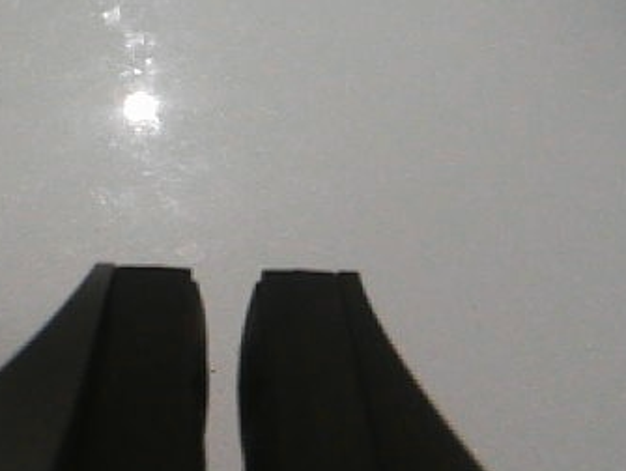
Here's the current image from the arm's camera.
**Compute the depth of the point at [477, 344] in camera coordinates.**
~305 millimeters.

**Camera distance of the point at [292, 71]?**
~343 millimeters.

**The point at [83, 34] — depth?**
~350 millimeters.

**What's the camera depth reading for the point at [494, 387]?**
~300 millimeters.

**Estimate the true distance between the point at [292, 71] and the point at [494, 387].**
~132 millimeters.

**How far off is the point at [311, 68] from whoever took this picture?**
~344 millimeters.

